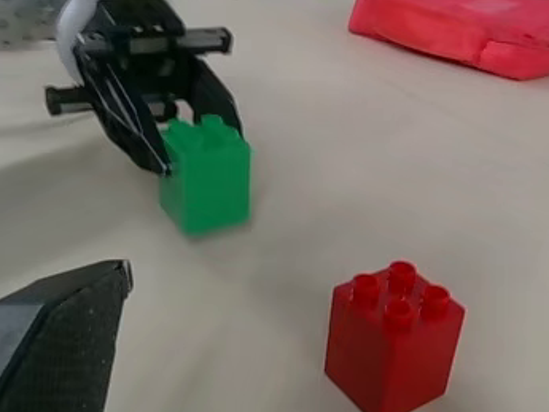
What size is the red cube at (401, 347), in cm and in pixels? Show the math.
Actual span ≈ 5.2 cm
Opposite edges: (341, 285), (444, 392)
Span in pixels = sqrt((444 - 341)^2 + (392 - 285)^2) = 149 px
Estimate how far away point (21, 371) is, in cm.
6.6
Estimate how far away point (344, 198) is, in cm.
34.2
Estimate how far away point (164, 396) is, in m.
0.21
